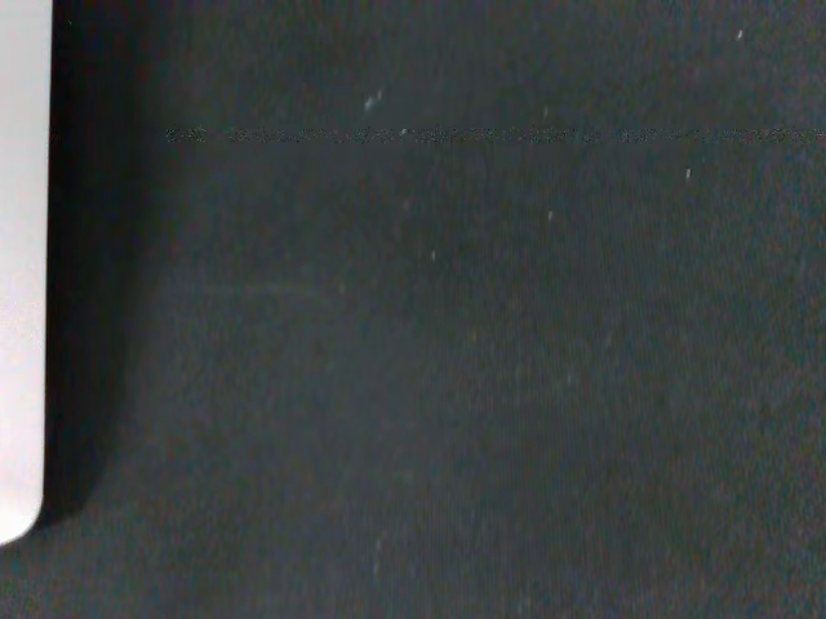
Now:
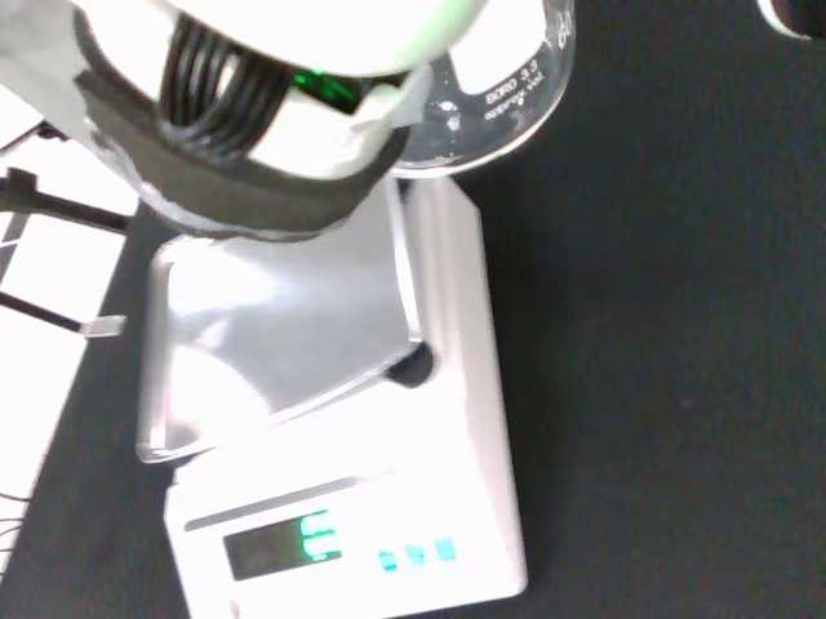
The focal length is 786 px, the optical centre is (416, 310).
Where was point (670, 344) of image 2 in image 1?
[345, 21]
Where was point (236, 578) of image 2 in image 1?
out of view
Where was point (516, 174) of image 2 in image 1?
out of view
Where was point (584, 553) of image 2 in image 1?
[186, 430]
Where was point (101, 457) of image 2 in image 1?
out of view
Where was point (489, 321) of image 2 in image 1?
[45, 50]
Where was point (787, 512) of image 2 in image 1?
[558, 267]
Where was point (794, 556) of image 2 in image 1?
[575, 351]
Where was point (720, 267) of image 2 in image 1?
out of view
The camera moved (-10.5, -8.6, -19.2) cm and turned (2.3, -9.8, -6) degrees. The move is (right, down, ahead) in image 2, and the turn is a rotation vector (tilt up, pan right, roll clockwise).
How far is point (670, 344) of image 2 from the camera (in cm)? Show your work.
In image 1: (345, 21)
Lens distortion: small
With the camera's turn undone = (345, 21) rotated by (-2.3, 9.8, 6) degrees = (508, 57)
Shift in y = 57 − 344 = -287 px
Pixels from centre = 57 − 310 = -253 px
Depth = (focal length × move down − pixels from centre × move ahead) / shift = (786 × (-8.6) − (-253) × (-19.2)) / (-287) = (-6759.6 − 4857.6) / (-287) = -11617.2 / (-287) = 40.5 cm
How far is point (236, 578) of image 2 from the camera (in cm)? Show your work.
In image 1: out of view, so can't triangulate
Estimated depth ≈ 43.5 cm
